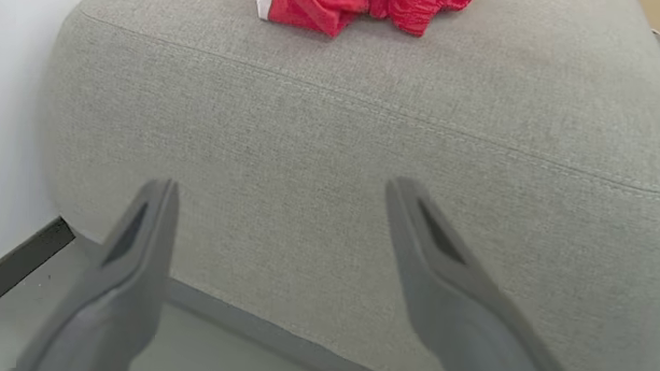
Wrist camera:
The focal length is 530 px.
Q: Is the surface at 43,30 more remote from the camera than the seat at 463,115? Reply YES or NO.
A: YES.
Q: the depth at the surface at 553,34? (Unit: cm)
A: 42.8
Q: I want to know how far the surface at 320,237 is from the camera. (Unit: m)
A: 0.392
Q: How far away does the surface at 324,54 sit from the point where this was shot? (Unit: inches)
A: 14.7
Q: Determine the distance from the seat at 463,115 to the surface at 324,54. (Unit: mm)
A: 106
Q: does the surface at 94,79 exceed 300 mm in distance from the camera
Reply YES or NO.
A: YES.
